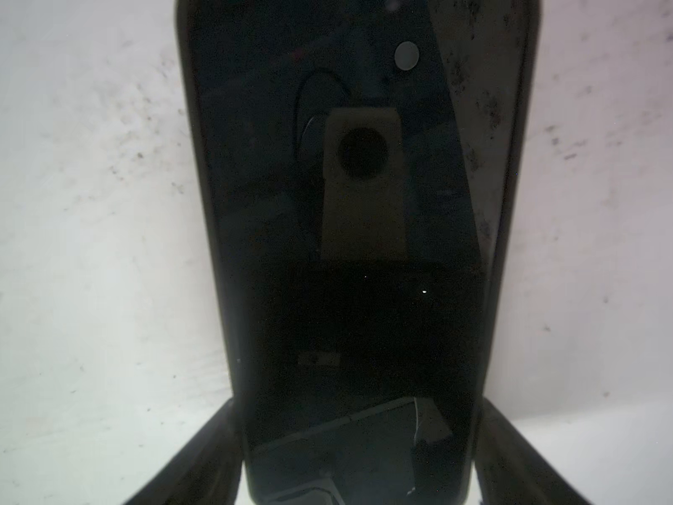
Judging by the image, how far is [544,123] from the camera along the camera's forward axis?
68 millimetres

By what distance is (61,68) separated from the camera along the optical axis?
7.7cm

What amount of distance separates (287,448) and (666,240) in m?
0.12

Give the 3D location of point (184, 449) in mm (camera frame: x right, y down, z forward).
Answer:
(-38, 46, 73)

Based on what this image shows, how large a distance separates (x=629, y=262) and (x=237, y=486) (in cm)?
13.2

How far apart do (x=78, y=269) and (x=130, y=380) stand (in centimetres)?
4.0

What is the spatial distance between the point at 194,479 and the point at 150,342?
48 millimetres

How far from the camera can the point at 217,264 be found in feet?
0.26

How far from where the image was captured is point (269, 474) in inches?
3.64

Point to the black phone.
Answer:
(352, 261)

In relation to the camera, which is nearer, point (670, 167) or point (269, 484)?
point (670, 167)

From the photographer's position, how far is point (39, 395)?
11.2 cm

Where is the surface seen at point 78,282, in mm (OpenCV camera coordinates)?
(-83, 9, 96)

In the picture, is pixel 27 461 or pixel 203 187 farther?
pixel 27 461

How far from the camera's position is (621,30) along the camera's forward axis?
0.199 ft

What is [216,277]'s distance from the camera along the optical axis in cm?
8.4

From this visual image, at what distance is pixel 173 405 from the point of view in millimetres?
107
